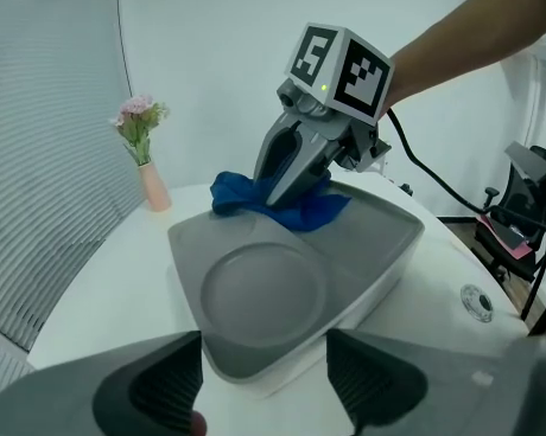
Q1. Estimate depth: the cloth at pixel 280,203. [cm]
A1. Along the camera's viewing axis, the cloth at pixel 280,203 is 20.4 cm out.

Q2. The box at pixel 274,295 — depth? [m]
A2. Seen from the camera, the box at pixel 274,295 lies at a depth of 0.119 m.

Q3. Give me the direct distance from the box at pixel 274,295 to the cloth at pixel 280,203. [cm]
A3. The Euclidean distance from the box at pixel 274,295 to the cloth at pixel 280,203 measures 11.1 cm.

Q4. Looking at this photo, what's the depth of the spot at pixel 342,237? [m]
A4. The spot at pixel 342,237 sits 0.170 m from the camera.

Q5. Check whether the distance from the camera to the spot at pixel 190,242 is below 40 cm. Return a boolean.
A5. True

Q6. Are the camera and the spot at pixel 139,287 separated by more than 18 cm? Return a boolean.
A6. True

